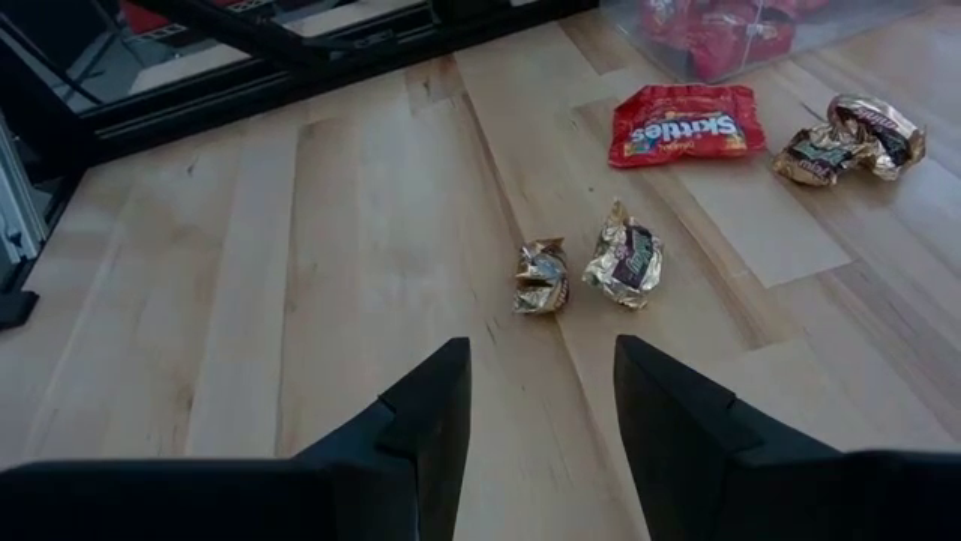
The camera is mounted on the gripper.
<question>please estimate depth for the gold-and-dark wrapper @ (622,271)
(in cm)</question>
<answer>21.8</answer>
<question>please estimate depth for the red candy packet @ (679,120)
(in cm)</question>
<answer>28.3</answer>
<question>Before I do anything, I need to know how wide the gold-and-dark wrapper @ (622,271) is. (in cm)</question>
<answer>3.1</answer>
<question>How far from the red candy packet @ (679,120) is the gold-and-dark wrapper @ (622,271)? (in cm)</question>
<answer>12.1</answer>
